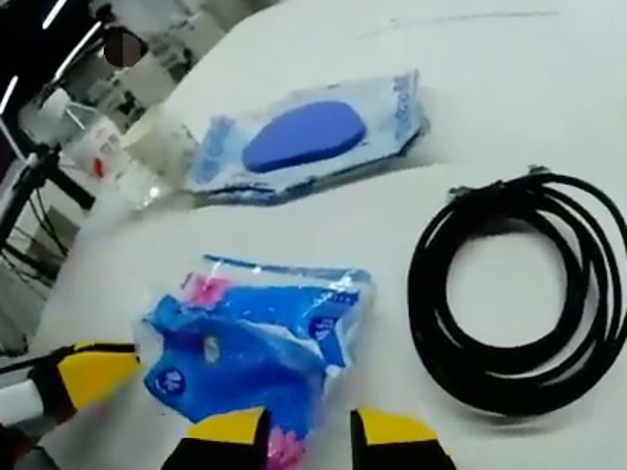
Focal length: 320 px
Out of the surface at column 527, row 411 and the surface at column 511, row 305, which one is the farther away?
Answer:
the surface at column 511, row 305
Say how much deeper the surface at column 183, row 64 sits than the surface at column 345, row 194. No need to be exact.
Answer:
273 cm
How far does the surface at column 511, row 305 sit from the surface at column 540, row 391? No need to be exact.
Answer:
5 cm
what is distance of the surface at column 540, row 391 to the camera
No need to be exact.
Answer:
9 cm
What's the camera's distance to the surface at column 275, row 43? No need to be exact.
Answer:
53 cm
